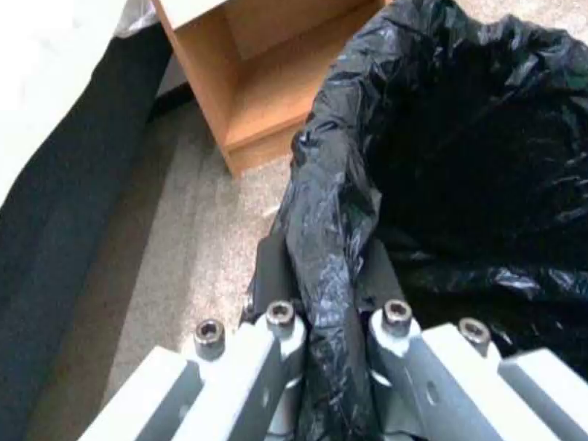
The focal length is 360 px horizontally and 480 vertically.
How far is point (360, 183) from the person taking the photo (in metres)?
0.119

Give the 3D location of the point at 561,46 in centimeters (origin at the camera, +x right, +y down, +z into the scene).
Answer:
(12.3, -6.0, 16.6)

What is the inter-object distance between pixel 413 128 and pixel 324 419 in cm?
12.6

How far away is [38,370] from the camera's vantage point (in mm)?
386

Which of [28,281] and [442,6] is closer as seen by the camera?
[442,6]

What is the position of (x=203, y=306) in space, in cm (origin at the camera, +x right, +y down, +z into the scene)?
(-16.7, 11.9, 64.0)

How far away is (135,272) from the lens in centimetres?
76.4

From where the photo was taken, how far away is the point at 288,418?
95mm

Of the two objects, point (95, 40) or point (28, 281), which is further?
point (95, 40)

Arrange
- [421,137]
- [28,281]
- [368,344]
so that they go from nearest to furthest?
[368,344]
[421,137]
[28,281]

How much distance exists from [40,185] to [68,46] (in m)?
0.133

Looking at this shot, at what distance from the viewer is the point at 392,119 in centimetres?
16.6

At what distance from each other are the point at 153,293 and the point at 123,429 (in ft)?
2.287

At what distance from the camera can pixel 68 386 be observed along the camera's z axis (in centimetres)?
64.7

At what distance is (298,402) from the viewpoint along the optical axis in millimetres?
95

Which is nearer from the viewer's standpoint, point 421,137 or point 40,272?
point 421,137

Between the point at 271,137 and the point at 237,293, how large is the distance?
28.5 centimetres

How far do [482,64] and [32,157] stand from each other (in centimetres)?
47.1

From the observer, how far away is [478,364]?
0.072 metres

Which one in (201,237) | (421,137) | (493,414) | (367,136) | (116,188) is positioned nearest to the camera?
(493,414)

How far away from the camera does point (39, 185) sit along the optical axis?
0.418 m

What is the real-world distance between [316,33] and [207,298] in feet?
1.910

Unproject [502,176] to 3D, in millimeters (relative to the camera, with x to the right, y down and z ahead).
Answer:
(115, -18, 198)
